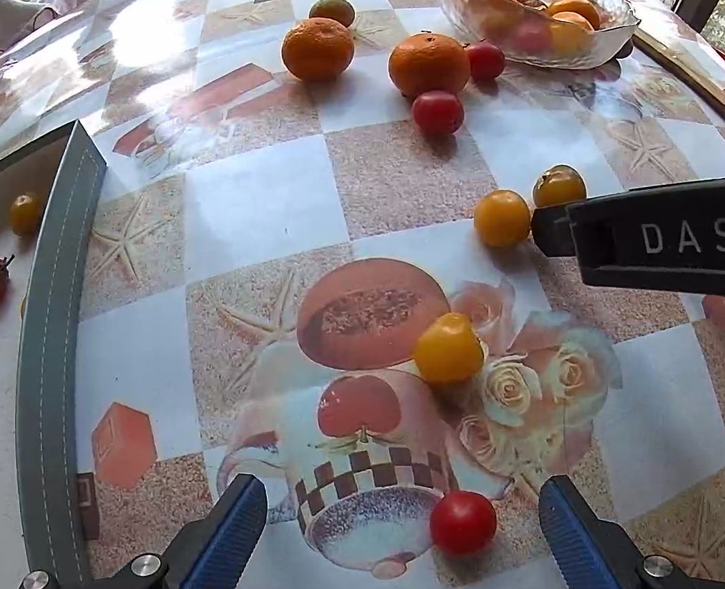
Which is nearer to the camera, would you say: the counter at (261,213) or the red cherry tomato at (463,522)?
The red cherry tomato

Tell me how far into the scene the spot at pixel (570,510) sits, measured from the camera.
82 mm

What's farther from the viewpoint: the spot at pixel (422,312) or the spot at pixel (517,512)?
The spot at pixel (422,312)

Check whether the distance from the camera to the grey-rimmed tray at (50,338) exceeds 200 mm. Write 1 for yes and 0 for no.
0

I need to know if the spot at pixel (473,519) is closer than 70 mm to the camera. Write 1 for yes and 0 for no.
0

Camera-to-spot at pixel (223,210) range?
169 mm

Less than 60 mm from the camera: is that where the spot at pixel (196,415) is? Write 1 for yes and 0 for no.
0

What distance is there between the grey-rimmed tray at (50,338) and the spot at pixel (517,512)?
178 mm

